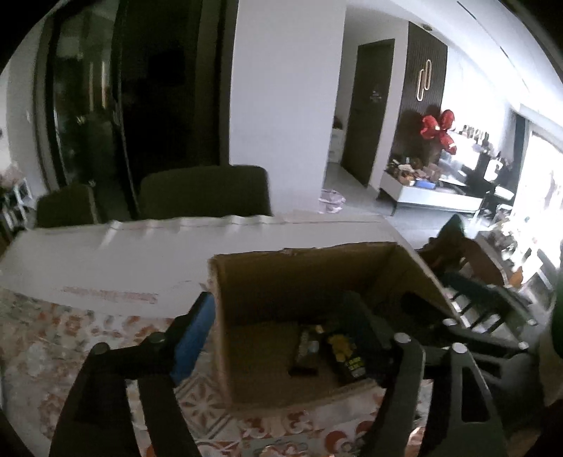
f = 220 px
In this image, the depth of pixel (x=371, y=101) is roughly 227 centimetres.
Along the camera's viewing axis, pixel (x=282, y=307) is 28 centimetres out.
Of pixel (x=407, y=149) and pixel (x=220, y=177), the one with the larger depth is pixel (x=407, y=149).
Of pixel (x=400, y=295) and pixel (x=226, y=187), nearest the camera position is pixel (x=400, y=295).
The depth of pixel (x=264, y=69) is 87 centimetres.
A string stretched from pixel (x=407, y=149) to pixel (x=400, y=295) would measure 250 centimetres.
